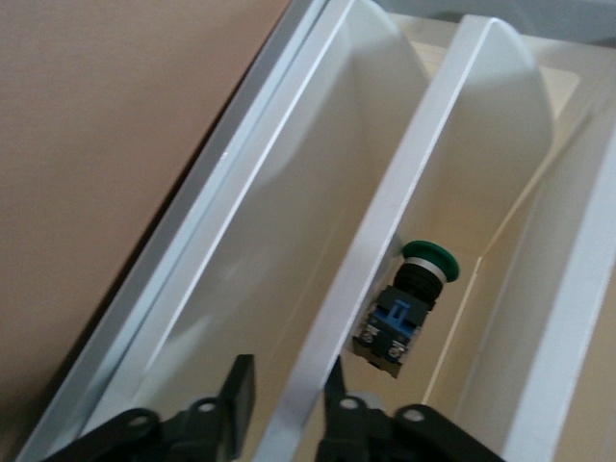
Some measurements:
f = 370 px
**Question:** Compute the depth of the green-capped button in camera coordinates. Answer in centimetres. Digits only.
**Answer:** 22.3

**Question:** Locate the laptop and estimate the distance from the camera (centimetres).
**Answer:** Not in the image.

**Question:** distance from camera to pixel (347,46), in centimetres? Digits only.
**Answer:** 20.9

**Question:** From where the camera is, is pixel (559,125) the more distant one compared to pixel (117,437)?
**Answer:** Yep.

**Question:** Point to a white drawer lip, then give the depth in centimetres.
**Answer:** (385,241), 14.4cm

